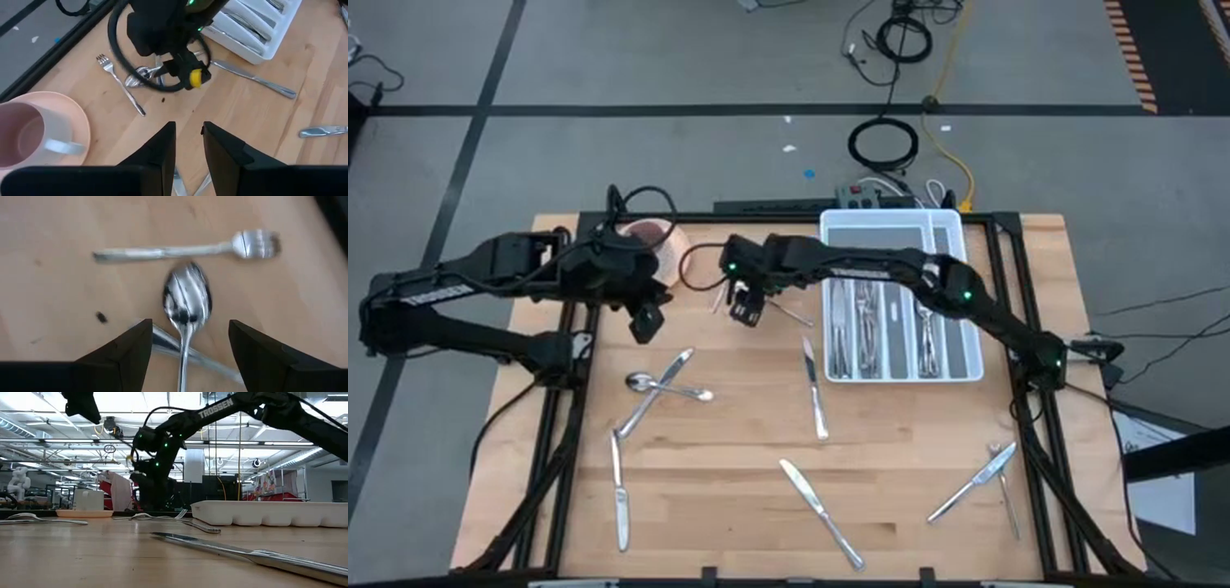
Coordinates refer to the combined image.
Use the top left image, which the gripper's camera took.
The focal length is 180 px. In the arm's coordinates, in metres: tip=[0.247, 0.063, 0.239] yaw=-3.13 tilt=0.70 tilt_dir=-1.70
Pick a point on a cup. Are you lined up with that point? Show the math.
Cup: at (24, 135)
Where the gripper would land if lowered vertically: (165, 152)
Gap right in the picture ≈ -0.252 m
Gap up in the picture ≈ 0.025 m
Picture right, in the arm's axes = (cos(yaw), sin(yaw)) = (cos(-3.13), sin(-3.13)) = (-1.000, -0.012)
Picture up, in the arm's axes = (-sin(yaw), cos(yaw)) = (0.012, -1.000)
Move = gap right × picture right + gap up × picture up = -0.252 × (-1.000, -0.012) + 0.025 × (0.012, -1.000) = (0.252, -0.022) m
Goal = tip + move = (0.247, 0.063) + (0.252, -0.022) = (0.499, 0.041) m
Length of the move = √(0.252² + (-0.022)²) = 0.253 m
Lined up (within 0.02 m)? 0.253 ≥ 0.02, so no
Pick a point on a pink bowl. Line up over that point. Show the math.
Pink bowl: at (71, 117)
Where the gripper would land if lowered vertically: (165, 152)
Gap right in the picture ≈ -0.182 m
Gap up in the picture ≈ 0.061 m
Picture right, in the arm's axes = (cos(yaw), sin(yaw)) = (cos(-3.13), sin(-3.13)) = (-1.000, -0.012)
Picture up, in the arm's axes = (-sin(yaw), cos(yaw)) = (0.012, -1.000)
Move = gap right × picture right + gap up × picture up = -0.182 × (-1.000, -0.012) + 0.061 × (0.012, -1.000) = (0.183, -0.059) m
Goal = tip + move = (0.247, 0.063) + (0.183, -0.059) = (0.430, 0.004) m
Length of the move = √(0.183² + (-0.059)²) = 0.192 m
Already lined up (within 0.02 m)? 0.192 ≥ 0.02, so no
